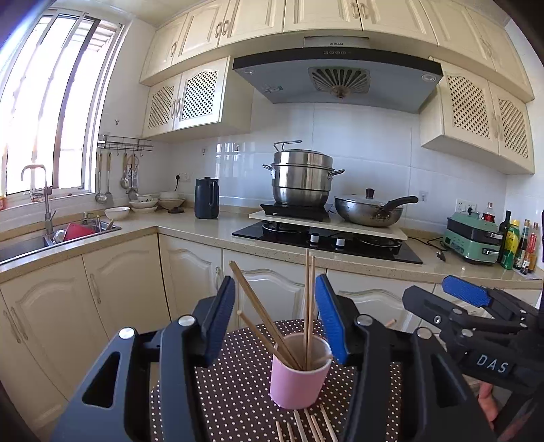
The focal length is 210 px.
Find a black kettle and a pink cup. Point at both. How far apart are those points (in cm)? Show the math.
Black kettle: at (206, 189), depth: about 110.6 cm
Pink cup: at (293, 389), depth: about 22.1 cm
Offset across the image: about 58.5 cm
Depth offset = 110.6 - 22.1 = 88.5 cm
Total distance = sqrt(offset across the image^2 + depth offset^2) = sqrt(58.5^2 + 88.5^2) = 106.1 cm
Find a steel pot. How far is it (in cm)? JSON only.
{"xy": [357, 209], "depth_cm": 77.4}
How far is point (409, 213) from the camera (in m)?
1.039
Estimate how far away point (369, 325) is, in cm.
7.3
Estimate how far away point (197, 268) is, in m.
0.894
